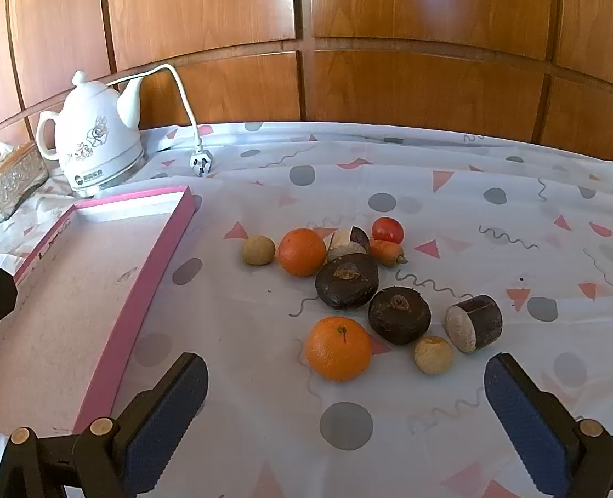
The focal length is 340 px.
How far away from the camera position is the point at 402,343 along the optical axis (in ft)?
0.700

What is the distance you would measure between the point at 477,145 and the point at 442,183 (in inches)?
6.31

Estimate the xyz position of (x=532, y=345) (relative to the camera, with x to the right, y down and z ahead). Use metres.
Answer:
(0.166, 0.073, 0.202)

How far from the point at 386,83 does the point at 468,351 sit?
41.6 cm

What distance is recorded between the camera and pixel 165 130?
549 millimetres

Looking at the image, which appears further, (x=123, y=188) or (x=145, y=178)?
(x=145, y=178)

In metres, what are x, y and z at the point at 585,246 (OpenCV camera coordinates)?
(0.308, -0.004, 0.280)

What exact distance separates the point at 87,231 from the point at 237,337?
0.279 metres

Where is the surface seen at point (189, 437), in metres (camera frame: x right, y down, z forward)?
(-0.074, 0.112, 0.172)

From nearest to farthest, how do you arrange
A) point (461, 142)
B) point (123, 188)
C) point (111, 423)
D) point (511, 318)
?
point (111, 423) < point (511, 318) < point (123, 188) < point (461, 142)

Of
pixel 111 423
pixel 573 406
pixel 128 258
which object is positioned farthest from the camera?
pixel 128 258

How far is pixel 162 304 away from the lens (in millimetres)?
259

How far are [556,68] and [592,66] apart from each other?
7.3cm

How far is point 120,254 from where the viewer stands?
318mm

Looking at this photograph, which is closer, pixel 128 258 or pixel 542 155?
pixel 128 258

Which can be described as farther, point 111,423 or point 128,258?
point 128,258

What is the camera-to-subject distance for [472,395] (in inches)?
7.11

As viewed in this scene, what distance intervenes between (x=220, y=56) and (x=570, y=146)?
0.615 metres

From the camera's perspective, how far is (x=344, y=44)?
1.447ft

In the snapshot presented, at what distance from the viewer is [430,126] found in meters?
0.485

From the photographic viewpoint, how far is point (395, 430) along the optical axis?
0.170 m

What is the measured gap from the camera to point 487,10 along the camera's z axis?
1.133 feet

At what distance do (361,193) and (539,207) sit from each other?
22.2 centimetres
